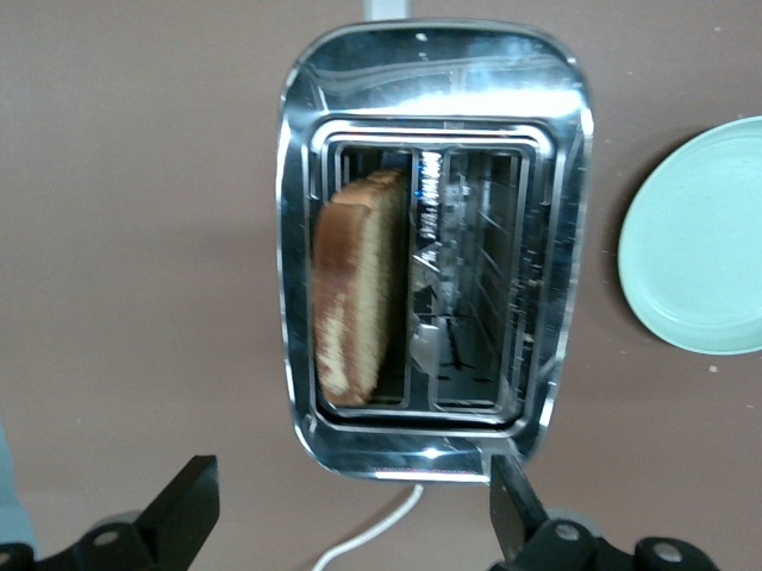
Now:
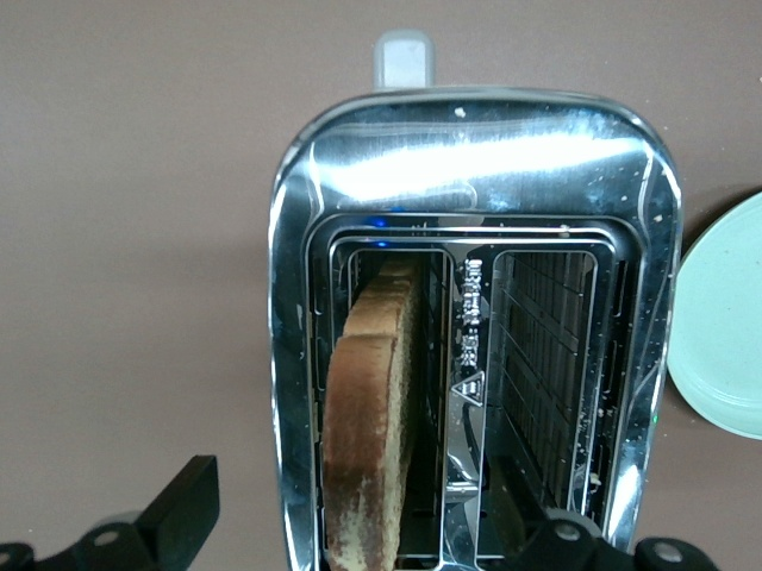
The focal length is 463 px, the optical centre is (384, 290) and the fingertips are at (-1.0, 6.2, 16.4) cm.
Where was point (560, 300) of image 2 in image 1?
[506, 199]
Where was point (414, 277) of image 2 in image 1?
[395, 185]
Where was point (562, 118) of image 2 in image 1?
[497, 42]
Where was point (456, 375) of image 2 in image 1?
[416, 245]
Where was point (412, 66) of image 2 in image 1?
[394, 5]
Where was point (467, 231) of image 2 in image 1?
[429, 133]
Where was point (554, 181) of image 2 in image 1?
[491, 91]
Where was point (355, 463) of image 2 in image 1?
[335, 283]
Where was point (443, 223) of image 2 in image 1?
[410, 125]
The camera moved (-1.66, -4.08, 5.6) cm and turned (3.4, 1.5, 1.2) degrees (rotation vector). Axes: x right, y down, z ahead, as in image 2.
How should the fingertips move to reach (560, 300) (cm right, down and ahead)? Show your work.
In image 1: (506, 199)
Lens distortion: small
With the camera's turn undone = (506, 199) rotated by (-3.4, -1.5, -1.2) degrees = (490, 225)
Shift in y = 225 − 300 = -75 px
Pixels from centre = 225 − 290 = -65 px
Depth = (focal length × move down − pixels from centre × move ahead) / shift = (463 × (-4.08) − (-65) × 5.6) / (-75) = (-1889.04 − (-364)) / (-75) = -1525.04 / (-75) = 20.3 cm
Right of the camera = (x − centre x) × depth / focal length = (560 − 384) × 20.3 / 463 = 7.7 cm
Down from the camera = (y − centre y) × depth / focal length = (300 − 290) × 20.3 / 463 = 0.4 cm
From the fingertips = (right, down, depth) − fingertips = (7.7, 0.4, 20.3) − (-1.0, 6.2, 16.4) = (8.7, -5.8, 3.9) cm
Would the fingertips close on that exact spot? no
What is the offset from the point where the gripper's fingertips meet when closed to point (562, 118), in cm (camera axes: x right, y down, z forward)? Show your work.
In image 1: (497, 42)
Lens distortion: small
With the camera's turn undone = (497, 42) rotated by (-3.4, -1.5, -1.2) degrees = (476, 76)
Shift in x = 476 − 562 = -86 px
Pixels from centre = 476 − 384 = 92 px
Depth = (focal length × move right − pixels from centre × move ahead) / shift = (463 × (-1.66) − 92 × 5.6) / (-86) = (-768.58 − 515.2) / (-86) = -1283.78 / (-86) = 14.9 cm
Right of the camera = (x − centre x) × depth / focal length = (562 − 384) × 14.9 / 463 = 5.7 cm
Down from the camera = (y − centre y) × depth / focal length = (118 − 290) × 14.9 / 463 = -5.5 cm
From the fingertips = (right, down, depth) − fingertips = (5.7, -5.5, 14.9) − (-1.0, 6.2, 16.4) = (6.7, -11.7, -1.5) cm
Would the fingertips close on that exact spot? no
